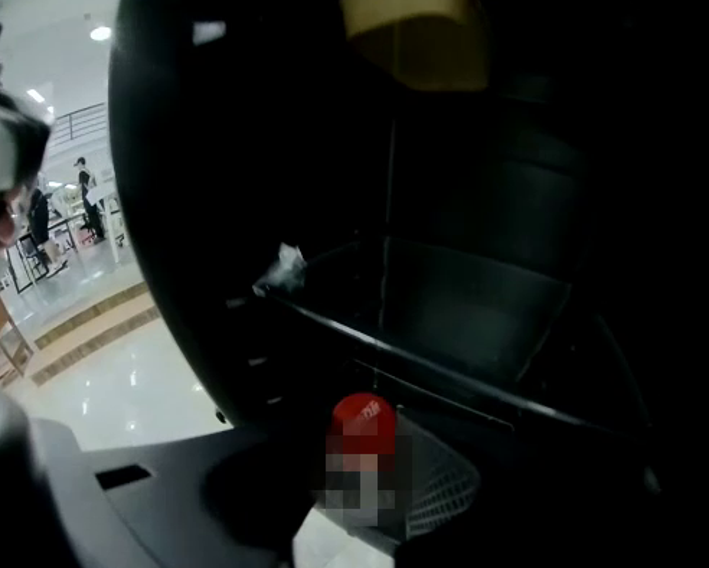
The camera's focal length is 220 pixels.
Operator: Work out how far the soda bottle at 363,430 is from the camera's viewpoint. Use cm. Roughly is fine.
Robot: About 9 cm from the camera.
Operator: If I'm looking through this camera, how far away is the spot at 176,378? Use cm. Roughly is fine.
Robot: Depth: 87 cm.
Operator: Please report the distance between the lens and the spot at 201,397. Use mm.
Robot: It's about 789 mm away.
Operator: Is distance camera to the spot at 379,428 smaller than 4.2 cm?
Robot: no
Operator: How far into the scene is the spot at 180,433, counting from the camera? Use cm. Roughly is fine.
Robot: I'd estimate 62 cm.
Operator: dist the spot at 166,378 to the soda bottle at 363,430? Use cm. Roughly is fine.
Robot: My estimate is 130 cm.
